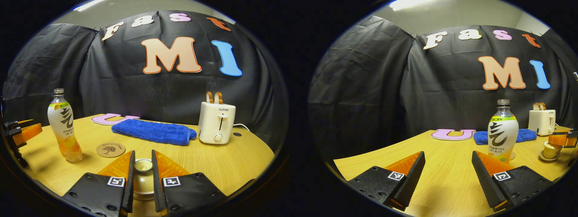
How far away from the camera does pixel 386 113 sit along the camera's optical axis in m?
0.689

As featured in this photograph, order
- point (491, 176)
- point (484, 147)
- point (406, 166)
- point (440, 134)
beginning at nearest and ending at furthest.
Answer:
point (491, 176) → point (406, 166) → point (484, 147) → point (440, 134)

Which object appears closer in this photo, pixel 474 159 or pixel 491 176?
pixel 491 176

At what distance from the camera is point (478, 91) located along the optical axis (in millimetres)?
626

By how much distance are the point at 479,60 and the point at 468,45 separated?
0.763 ft

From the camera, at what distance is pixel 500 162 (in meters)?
0.080

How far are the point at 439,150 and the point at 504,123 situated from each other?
29.1 centimetres

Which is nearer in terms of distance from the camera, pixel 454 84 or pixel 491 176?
pixel 491 176

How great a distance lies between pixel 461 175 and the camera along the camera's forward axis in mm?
183

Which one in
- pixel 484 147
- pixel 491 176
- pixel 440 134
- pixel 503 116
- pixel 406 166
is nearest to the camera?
pixel 491 176

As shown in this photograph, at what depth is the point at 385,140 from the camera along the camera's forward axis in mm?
658

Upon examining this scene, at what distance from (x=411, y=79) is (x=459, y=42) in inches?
23.27

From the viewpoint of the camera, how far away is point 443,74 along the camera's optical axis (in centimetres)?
74.3

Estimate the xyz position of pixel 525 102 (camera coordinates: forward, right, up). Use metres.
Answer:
(0.452, 0.640, 0.060)

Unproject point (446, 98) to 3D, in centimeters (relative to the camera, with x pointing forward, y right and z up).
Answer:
(73.4, 9.9, 9.1)

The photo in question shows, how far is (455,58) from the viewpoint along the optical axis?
691 millimetres

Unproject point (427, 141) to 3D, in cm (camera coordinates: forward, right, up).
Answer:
(50.3, -3.7, -20.0)

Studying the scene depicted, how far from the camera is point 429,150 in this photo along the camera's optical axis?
1.230ft

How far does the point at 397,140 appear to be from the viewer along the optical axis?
29.26 inches

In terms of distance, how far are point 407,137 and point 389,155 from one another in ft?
1.587

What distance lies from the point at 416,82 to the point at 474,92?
1.620 feet

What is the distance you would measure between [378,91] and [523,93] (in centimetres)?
106.6

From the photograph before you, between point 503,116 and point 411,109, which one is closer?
point 503,116
